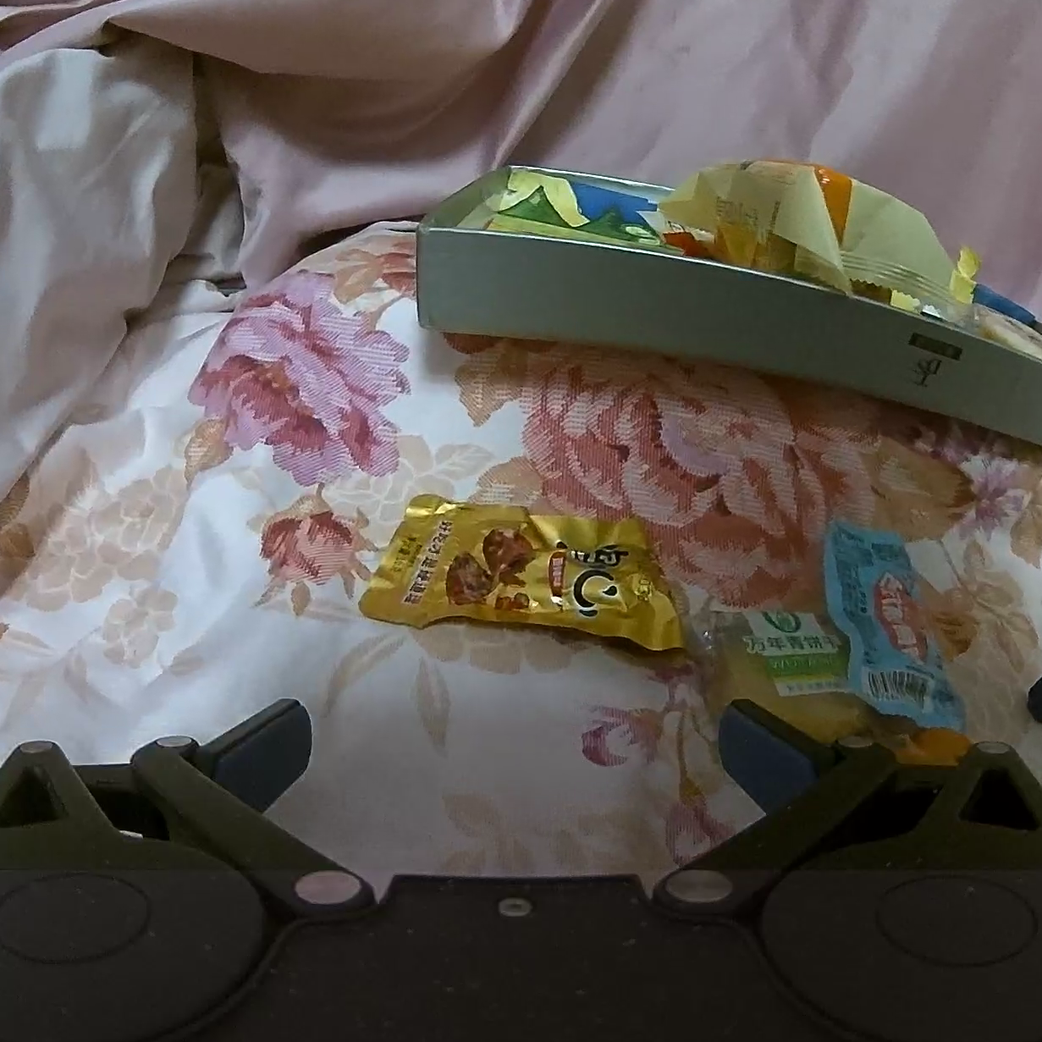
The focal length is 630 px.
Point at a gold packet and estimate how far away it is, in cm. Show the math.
Pixel: (521, 575)
Edges: (382, 557), (668, 585)
Apparent size = sqrt((668 - 382)^2 + (585 - 557)^2) = 287 px
Real size: about 9.8 cm
Distance = focal length * real size / apparent size = 630 * 9.8 / 287 = 21.5 cm
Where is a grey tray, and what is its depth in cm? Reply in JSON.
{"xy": [763, 333], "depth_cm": 18.8}
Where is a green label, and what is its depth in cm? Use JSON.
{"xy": [782, 661], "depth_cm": 17.0}
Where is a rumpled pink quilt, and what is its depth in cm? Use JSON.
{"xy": [44, 224], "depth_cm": 17.4}
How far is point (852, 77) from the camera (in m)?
0.35
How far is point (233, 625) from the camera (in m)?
0.19
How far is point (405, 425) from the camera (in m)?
0.25
